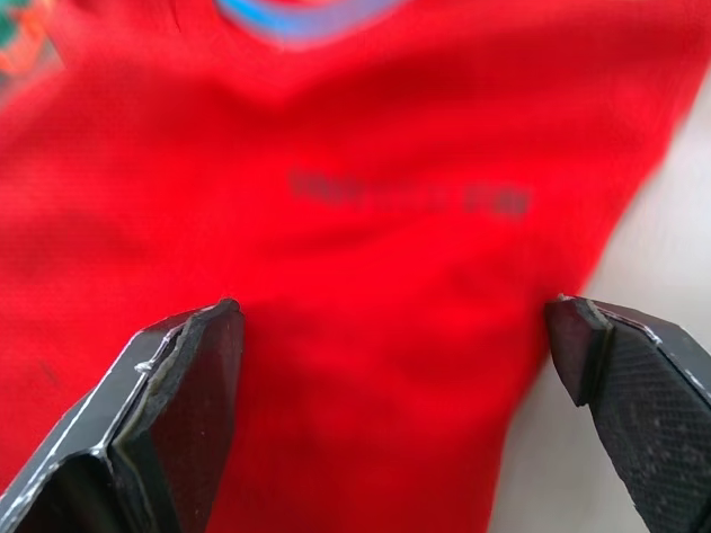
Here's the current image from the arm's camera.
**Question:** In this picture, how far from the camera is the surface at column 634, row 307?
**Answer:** 0.104 m

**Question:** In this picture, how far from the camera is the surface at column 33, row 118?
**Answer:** 0.117 m

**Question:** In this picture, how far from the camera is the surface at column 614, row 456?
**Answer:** 0.080 m

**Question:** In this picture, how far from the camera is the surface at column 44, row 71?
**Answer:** 0.120 m

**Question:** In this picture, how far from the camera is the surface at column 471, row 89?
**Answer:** 0.108 m

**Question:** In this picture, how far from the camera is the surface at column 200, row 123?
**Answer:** 0.114 m

